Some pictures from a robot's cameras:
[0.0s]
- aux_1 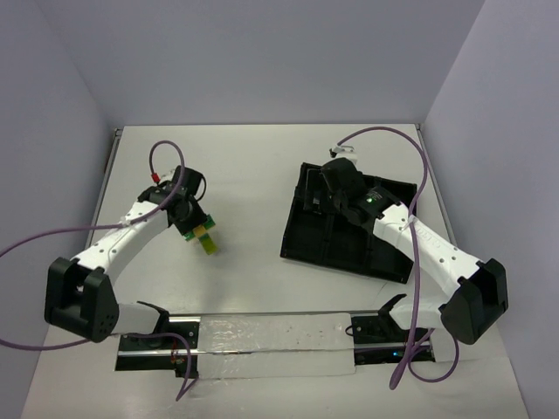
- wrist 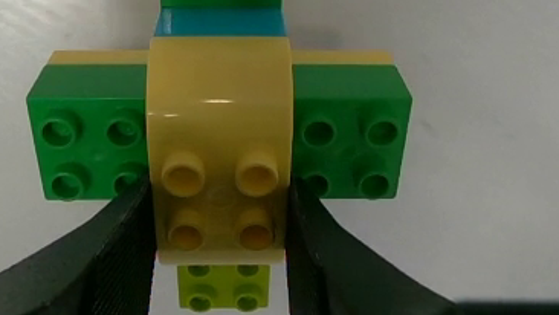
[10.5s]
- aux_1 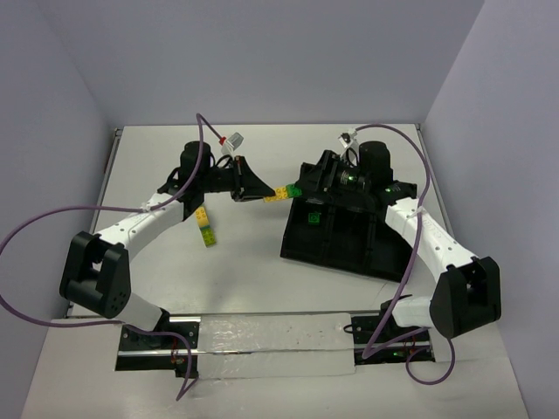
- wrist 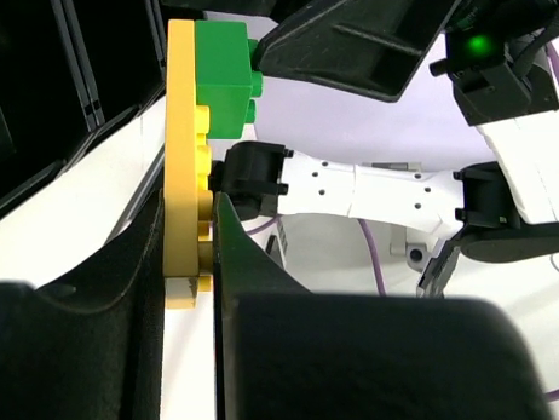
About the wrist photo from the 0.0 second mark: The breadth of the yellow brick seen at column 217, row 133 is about 1.2 inches.
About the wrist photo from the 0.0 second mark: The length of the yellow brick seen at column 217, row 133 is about 2.2 inches.
